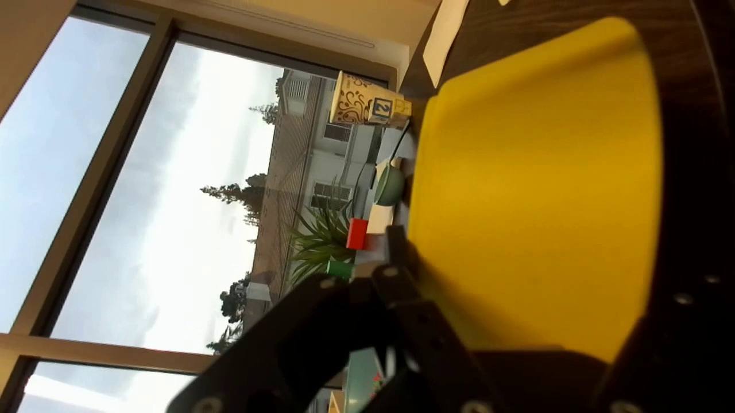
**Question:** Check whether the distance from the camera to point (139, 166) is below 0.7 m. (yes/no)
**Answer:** No

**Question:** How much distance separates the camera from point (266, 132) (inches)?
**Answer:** 67.3 in

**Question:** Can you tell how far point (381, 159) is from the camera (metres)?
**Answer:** 0.812 m

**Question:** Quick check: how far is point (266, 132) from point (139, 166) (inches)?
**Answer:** 18.9 in

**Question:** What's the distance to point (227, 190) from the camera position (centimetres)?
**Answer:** 161.6 cm

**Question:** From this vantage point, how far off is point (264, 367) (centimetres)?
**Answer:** 8.8 cm

